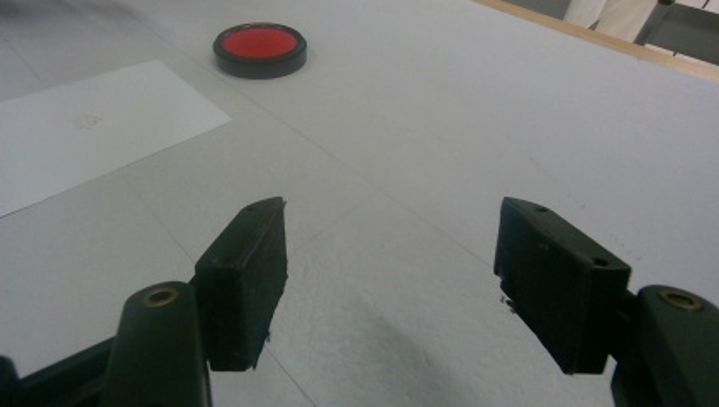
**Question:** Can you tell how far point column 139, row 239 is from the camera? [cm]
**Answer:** around 16.2 cm

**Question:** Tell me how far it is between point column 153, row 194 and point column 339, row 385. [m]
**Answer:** around 0.129 m

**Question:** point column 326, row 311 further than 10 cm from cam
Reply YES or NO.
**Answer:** YES

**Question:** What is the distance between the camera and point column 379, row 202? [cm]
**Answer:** around 18.6 cm

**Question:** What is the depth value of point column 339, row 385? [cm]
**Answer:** around 12.6 cm

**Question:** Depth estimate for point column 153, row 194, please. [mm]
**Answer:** around 181 mm

